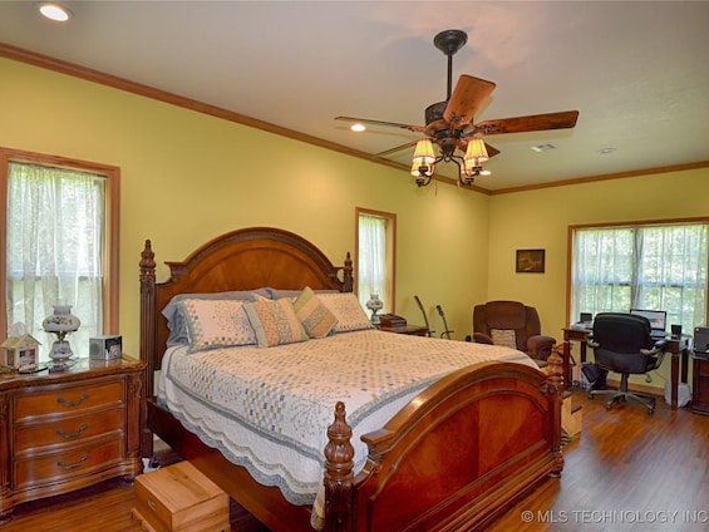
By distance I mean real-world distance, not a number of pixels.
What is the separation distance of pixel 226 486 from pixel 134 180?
7.33 feet

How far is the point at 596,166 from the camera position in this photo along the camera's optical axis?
526cm

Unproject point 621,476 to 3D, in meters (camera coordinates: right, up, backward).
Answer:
(1.86, -1.47, -3.03)

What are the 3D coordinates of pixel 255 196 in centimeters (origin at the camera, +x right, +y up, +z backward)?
(-90, 63, -390)

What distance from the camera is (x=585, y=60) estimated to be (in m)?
2.70

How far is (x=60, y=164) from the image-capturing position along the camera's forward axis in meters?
2.83

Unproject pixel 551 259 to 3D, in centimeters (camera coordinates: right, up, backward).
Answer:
(281, 10, -619)

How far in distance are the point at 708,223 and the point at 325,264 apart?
172 inches

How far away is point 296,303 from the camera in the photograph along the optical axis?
138 inches

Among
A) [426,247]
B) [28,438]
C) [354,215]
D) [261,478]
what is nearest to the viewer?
[261,478]

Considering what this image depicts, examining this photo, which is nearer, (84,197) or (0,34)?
(0,34)

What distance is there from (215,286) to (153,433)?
3.82ft

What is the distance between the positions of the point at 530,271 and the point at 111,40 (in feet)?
18.9

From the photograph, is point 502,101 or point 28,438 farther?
point 502,101

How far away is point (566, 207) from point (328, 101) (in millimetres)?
4134

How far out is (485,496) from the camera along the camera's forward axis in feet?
7.64

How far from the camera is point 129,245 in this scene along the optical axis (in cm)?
315

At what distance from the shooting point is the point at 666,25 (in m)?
2.33

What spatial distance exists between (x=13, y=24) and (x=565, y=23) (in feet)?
9.87

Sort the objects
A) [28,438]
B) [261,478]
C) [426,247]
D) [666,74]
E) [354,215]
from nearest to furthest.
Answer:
[261,478]
[28,438]
[666,74]
[354,215]
[426,247]

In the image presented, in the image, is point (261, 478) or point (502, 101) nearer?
point (261, 478)

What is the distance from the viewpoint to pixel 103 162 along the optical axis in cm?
302

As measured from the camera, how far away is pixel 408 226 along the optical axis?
5.46 m
